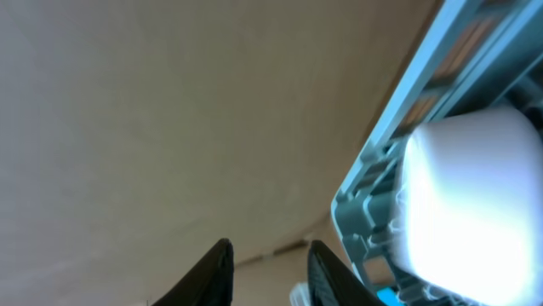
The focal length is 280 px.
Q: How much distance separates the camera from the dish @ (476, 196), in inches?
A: 5.5in.
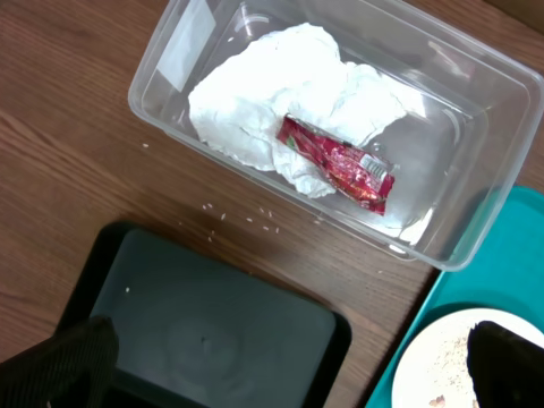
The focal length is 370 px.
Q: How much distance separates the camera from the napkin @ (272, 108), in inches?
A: 15.0in.
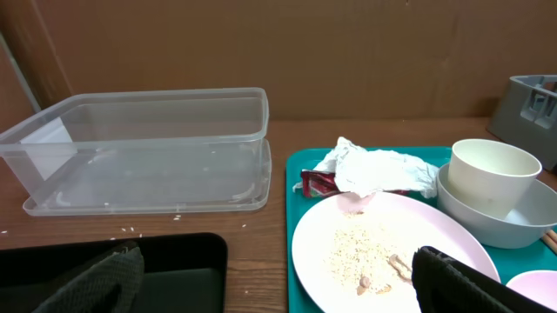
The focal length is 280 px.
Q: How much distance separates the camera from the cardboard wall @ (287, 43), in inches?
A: 21.0in.
